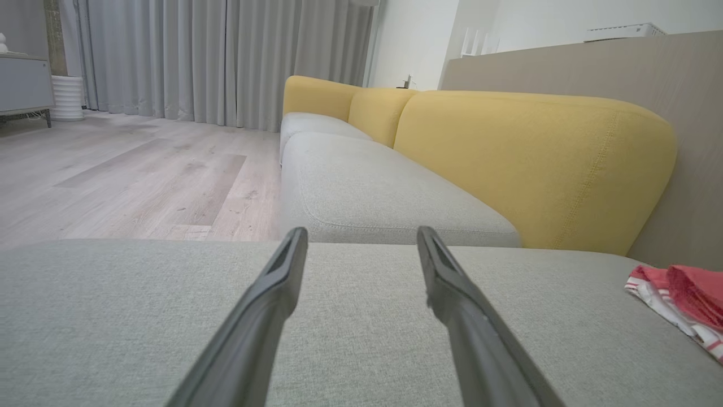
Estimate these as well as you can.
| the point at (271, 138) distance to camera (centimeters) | 295.2 |
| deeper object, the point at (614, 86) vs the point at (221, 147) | point at (221, 147) |
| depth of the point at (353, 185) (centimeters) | 66.7 |
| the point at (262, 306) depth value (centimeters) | 7.0 |
